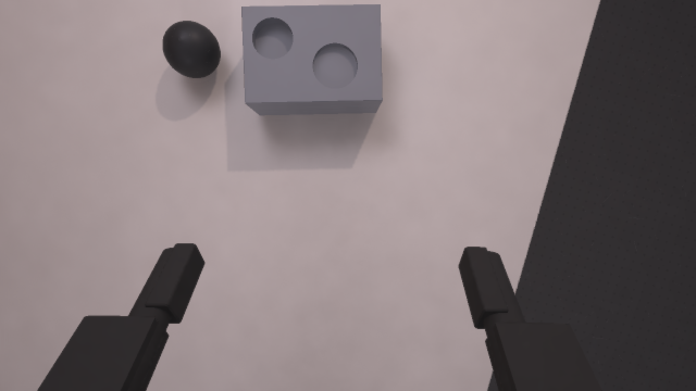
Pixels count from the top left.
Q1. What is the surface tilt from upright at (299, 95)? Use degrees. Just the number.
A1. 90

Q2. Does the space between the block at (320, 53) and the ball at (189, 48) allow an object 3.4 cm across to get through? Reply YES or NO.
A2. NO.

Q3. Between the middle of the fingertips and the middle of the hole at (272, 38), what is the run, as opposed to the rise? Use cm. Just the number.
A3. 13.6

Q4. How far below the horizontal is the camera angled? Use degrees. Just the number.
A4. 87

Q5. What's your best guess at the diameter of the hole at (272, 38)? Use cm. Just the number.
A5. 2.8

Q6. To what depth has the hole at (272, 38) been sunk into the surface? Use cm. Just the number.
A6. 0.9

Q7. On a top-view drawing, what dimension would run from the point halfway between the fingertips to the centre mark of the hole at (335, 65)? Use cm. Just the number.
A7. 11.0

